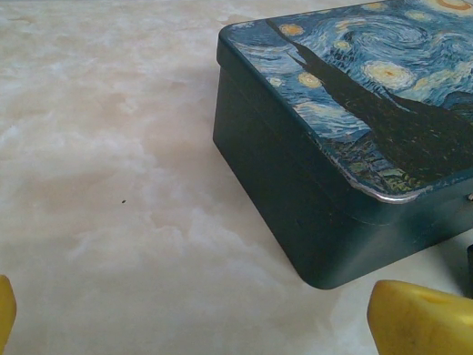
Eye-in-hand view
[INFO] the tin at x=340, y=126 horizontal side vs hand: right
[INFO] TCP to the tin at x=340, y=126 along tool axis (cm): 6.4
